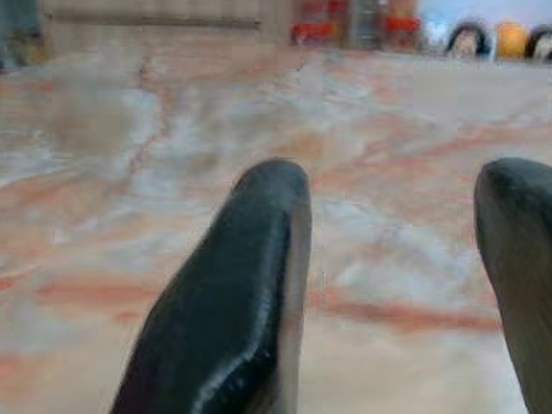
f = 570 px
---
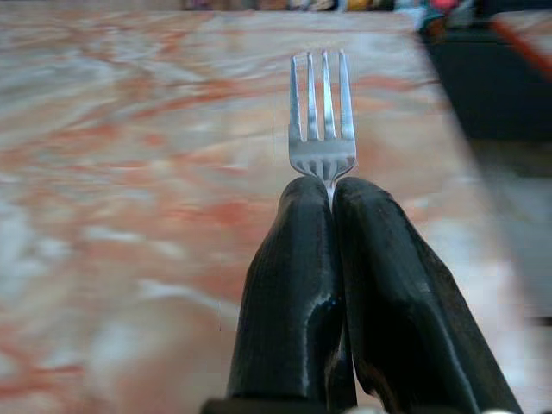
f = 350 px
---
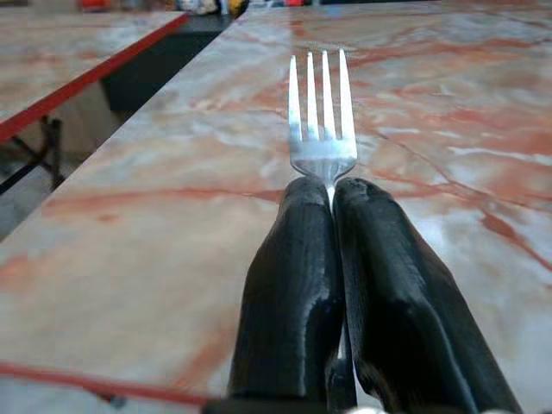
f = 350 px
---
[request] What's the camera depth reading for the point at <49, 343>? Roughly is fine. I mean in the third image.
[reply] The depth of the point at <49, 343> is 176 millimeters.
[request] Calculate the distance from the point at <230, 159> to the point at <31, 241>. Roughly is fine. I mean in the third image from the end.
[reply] Straight-line distance, the point at <230, 159> to the point at <31, 241>: 188 millimeters.
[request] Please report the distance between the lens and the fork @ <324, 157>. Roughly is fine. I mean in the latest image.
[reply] The photo places the fork @ <324, 157> at a depth of 117 millimeters.
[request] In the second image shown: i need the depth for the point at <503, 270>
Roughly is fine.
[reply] In camera coordinates, the point at <503, 270> has a depth of 192 millimeters.
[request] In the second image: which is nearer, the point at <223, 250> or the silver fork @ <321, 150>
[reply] From the camera's viewpoint, the closer of the point at <223, 250> and the silver fork @ <321, 150> is the silver fork @ <321, 150>.
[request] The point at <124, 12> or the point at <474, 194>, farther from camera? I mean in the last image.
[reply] Checking the point at <124, 12> against the point at <474, 194>, the farther from the camera turns out to be the point at <124, 12>.
